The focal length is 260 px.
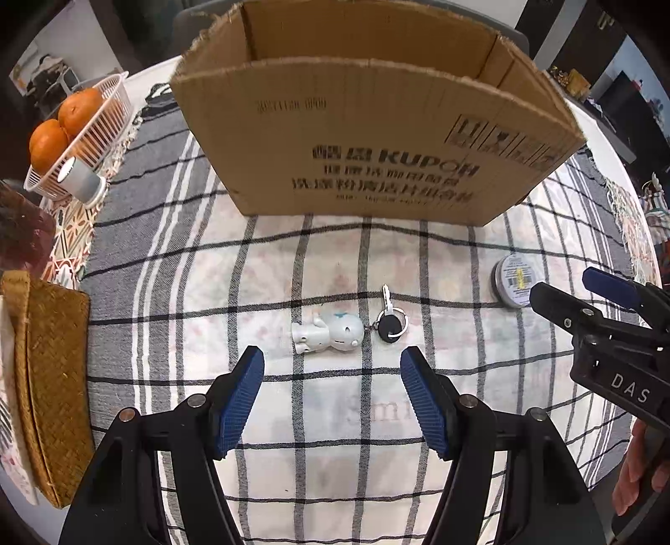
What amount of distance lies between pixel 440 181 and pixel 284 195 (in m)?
0.113

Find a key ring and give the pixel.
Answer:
[392,323]

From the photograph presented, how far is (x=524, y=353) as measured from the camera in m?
0.194

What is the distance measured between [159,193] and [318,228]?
0.186 metres

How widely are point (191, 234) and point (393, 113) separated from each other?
20.1 centimetres

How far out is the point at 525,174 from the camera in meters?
0.125

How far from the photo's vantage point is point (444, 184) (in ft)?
0.512

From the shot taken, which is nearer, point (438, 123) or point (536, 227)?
point (438, 123)

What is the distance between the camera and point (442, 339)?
7.77 inches

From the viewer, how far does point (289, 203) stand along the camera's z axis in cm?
19.6

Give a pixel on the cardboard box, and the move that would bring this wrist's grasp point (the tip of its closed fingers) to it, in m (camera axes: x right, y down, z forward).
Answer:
[369,138], offset (0.020, -0.112, -0.010)

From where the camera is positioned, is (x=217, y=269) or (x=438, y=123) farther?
(x=217, y=269)

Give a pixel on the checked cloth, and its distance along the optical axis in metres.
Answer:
(268, 260), 0.210 metres

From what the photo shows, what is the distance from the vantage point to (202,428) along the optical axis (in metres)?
0.065

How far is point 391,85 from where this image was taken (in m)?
0.084

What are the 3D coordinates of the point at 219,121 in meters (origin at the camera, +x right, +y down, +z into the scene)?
(-0.058, -0.083, 0.103)

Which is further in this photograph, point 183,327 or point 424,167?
point 183,327

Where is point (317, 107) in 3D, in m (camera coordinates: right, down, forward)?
(-0.007, -0.083, 0.099)

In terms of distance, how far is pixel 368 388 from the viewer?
0.617 ft

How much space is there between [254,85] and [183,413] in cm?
13.1

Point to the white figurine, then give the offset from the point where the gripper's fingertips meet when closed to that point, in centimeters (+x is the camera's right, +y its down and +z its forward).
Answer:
(329,333), offset (-0.2, -0.1, 4.6)
